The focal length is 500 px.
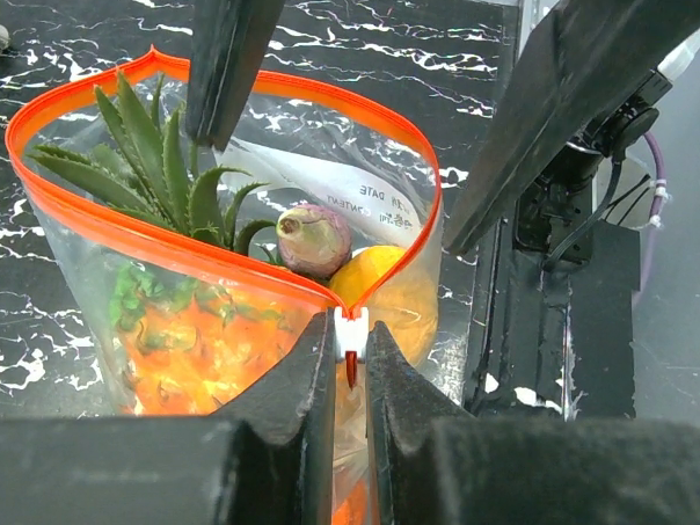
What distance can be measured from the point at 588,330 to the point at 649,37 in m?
0.359

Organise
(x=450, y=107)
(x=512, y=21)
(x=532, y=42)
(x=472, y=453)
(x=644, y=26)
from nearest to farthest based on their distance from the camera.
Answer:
1. (x=472, y=453)
2. (x=644, y=26)
3. (x=532, y=42)
4. (x=450, y=107)
5. (x=512, y=21)

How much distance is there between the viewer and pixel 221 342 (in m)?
0.161

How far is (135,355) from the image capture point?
17.4 centimetres

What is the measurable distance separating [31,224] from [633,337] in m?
0.513

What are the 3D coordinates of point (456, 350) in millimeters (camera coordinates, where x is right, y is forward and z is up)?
(84, 395, -70)

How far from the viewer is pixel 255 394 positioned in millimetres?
90

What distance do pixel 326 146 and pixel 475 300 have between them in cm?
23.1

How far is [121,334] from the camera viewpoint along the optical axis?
0.564ft

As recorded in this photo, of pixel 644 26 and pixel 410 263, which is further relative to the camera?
pixel 410 263

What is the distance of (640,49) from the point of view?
9.2 cm

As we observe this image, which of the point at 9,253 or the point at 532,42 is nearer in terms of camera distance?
the point at 532,42

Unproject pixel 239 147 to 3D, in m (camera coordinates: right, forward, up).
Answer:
(-0.050, 0.230, 0.052)

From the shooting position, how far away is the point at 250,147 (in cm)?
23.1

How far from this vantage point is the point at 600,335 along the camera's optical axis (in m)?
0.404

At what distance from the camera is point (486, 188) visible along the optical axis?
115mm

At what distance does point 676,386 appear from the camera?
38.9cm

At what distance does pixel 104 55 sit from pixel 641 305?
57.2cm

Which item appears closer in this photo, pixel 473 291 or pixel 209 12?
pixel 209 12

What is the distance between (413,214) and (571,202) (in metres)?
0.302

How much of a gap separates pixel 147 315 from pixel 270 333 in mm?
43

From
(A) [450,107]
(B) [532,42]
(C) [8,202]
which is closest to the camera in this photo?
(B) [532,42]

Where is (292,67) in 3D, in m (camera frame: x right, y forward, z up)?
(-0.060, 0.529, 0.204)
